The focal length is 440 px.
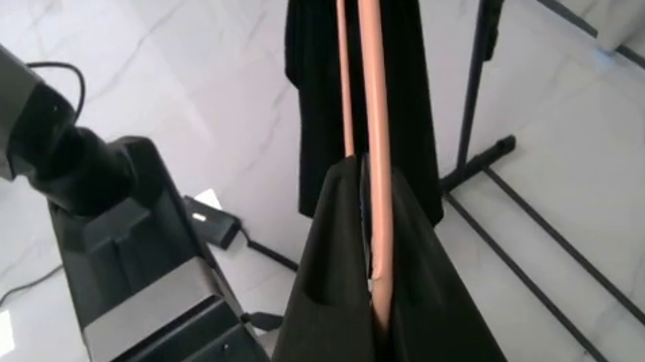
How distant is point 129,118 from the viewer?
5.426 ft

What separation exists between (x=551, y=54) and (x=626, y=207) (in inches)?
23.18

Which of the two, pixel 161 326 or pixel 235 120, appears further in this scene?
pixel 235 120

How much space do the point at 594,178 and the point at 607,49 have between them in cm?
48.5

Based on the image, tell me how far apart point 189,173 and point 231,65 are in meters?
0.49

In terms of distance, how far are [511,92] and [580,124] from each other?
0.756ft

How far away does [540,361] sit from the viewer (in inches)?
39.56

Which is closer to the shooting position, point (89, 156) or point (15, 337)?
point (89, 156)

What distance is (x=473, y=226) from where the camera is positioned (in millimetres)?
1196

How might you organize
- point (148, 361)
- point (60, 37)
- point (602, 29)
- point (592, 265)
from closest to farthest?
point (148, 361) < point (592, 265) < point (602, 29) < point (60, 37)

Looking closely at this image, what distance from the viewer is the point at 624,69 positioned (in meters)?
1.38

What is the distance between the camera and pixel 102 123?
5.476 feet

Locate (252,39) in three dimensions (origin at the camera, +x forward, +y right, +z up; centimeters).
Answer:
(175.5, -28.1, 56.7)

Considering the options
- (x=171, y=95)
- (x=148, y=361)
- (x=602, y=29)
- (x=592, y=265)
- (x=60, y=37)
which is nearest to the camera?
(x=148, y=361)

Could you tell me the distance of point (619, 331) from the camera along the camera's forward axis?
39.58 inches

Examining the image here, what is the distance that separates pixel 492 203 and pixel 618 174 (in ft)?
1.17

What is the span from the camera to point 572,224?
1161mm

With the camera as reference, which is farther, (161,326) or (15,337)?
(15,337)

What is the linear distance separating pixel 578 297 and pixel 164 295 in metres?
1.01

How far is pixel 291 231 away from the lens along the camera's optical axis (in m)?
1.29

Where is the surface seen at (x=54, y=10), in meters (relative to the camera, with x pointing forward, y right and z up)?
(2.152, -1.327, 0.849)

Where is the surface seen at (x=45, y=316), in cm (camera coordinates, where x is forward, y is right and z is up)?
(126.9, -81.1, -39.8)

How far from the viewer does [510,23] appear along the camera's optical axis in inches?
61.82
